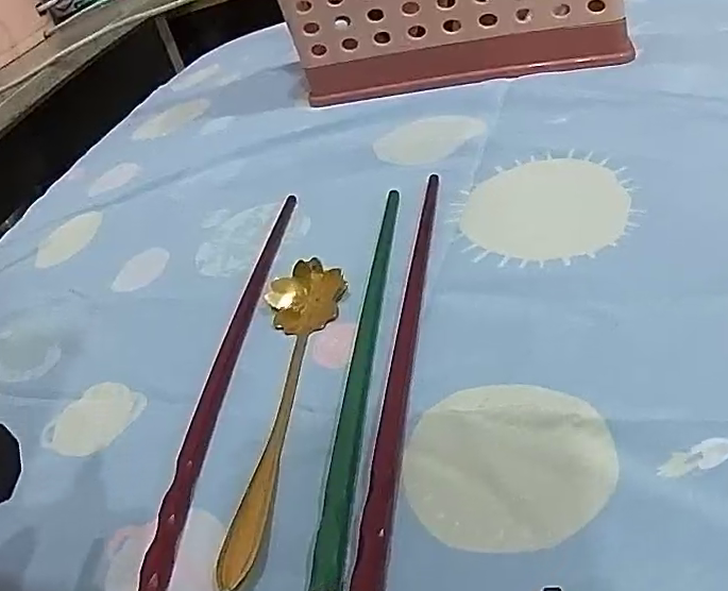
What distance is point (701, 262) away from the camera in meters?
0.187

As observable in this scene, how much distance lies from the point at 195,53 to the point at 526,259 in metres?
0.718

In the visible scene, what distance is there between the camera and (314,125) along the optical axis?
1.152ft

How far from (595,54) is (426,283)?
0.644 ft

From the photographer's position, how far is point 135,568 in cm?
16.4

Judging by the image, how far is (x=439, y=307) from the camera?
20.6 cm

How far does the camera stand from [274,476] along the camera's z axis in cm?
17.2

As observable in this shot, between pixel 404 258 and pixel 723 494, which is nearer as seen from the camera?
pixel 723 494

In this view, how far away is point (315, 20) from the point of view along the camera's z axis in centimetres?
34.6

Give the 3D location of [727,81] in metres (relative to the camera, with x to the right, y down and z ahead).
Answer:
(0.171, -0.116, 0.279)

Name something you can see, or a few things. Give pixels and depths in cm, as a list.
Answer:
- dark red chopstick [399,375]: 18.7 cm

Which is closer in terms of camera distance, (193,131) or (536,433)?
(536,433)

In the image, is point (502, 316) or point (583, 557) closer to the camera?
point (583, 557)

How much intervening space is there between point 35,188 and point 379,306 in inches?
22.59

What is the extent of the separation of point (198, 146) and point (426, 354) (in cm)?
25.2

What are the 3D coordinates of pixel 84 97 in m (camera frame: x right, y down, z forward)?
(-0.302, -0.228, 0.653)

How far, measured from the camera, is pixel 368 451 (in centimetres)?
16.9

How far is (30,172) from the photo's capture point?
0.633 m
